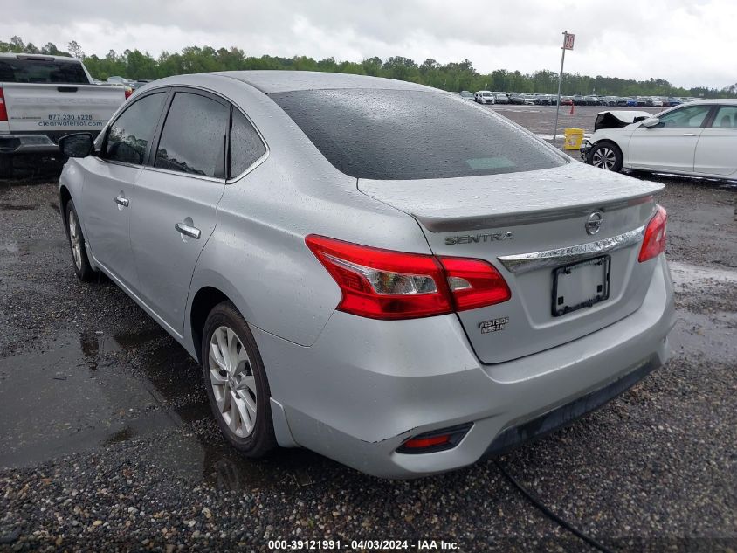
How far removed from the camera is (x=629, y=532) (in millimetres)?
2286

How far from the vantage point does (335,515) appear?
2367 millimetres

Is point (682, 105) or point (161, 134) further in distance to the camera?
point (682, 105)

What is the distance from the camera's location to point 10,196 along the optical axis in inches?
360

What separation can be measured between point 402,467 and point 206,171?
167 cm

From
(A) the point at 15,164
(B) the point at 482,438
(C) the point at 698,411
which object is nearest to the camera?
(B) the point at 482,438

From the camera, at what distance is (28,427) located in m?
2.95

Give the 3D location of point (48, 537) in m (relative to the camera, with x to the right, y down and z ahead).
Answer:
(-1.20, 0.98, 2.23)

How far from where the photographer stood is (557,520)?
234cm

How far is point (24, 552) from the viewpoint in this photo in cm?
217

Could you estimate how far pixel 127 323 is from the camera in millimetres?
4261

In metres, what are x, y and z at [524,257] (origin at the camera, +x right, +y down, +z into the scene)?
(0.53, -0.07, 2.03)

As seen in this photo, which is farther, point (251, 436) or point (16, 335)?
point (16, 335)

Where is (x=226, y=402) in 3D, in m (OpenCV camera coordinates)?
(-0.66, 0.59, 2.78)

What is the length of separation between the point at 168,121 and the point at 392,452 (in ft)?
7.57

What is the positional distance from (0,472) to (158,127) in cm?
193

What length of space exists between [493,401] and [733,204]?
8979 millimetres

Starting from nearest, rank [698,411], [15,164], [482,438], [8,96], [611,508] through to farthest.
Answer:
[482,438], [611,508], [698,411], [8,96], [15,164]

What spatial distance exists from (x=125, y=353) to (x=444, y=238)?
2.67m

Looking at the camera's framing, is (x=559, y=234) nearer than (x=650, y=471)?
Yes

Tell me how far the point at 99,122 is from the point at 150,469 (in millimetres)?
8360

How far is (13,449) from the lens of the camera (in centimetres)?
277

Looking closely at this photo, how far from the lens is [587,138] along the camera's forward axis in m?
12.1
